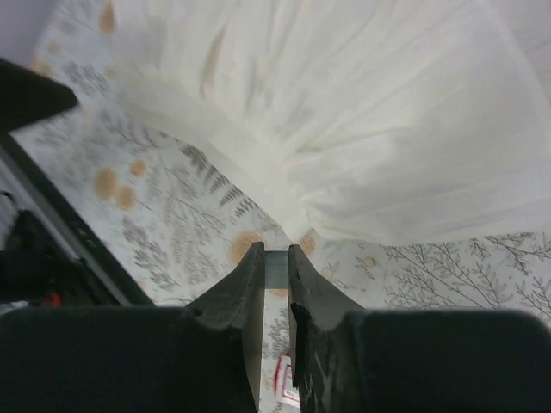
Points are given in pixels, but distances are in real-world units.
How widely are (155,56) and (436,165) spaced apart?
29.0cm

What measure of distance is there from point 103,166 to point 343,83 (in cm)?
30.7

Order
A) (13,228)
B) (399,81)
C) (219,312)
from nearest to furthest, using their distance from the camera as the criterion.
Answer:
(219,312) < (399,81) < (13,228)

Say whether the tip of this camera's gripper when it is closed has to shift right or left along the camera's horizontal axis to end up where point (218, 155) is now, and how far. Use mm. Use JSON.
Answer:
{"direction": "left", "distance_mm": 55}

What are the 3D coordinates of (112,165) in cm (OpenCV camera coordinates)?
(-20.1, -5.4, 40.5)

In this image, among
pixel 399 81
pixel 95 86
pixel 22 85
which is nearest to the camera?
pixel 22 85

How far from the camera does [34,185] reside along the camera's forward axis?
46.6 centimetres

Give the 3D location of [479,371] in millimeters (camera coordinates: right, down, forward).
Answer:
(18, 15, 30)

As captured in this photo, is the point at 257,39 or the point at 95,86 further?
the point at 95,86

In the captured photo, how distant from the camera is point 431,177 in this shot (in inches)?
9.25

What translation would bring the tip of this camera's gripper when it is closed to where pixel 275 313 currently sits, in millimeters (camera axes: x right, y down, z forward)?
(-2, 74, 154)

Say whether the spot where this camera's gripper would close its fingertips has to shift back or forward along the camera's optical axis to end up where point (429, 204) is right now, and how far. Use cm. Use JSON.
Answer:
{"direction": "forward", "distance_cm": 8.5}

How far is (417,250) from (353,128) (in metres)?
0.106

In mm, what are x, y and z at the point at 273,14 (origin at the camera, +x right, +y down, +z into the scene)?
(-4, -169, 288)

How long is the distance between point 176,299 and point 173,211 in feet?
0.305

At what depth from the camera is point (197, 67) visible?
0.303 m

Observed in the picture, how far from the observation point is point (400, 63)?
0.787ft

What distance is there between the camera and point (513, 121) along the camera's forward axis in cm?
21.1

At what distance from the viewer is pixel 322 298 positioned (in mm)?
85

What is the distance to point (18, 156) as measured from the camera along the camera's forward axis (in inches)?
19.18

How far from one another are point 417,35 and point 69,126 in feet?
1.419

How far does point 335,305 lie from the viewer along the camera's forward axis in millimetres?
81

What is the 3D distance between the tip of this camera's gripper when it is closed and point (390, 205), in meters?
0.123

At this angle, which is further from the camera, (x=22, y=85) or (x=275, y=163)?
(x=275, y=163)

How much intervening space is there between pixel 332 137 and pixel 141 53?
23.5cm

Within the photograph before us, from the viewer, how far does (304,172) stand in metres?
0.259

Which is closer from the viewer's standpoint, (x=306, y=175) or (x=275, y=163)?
(x=306, y=175)
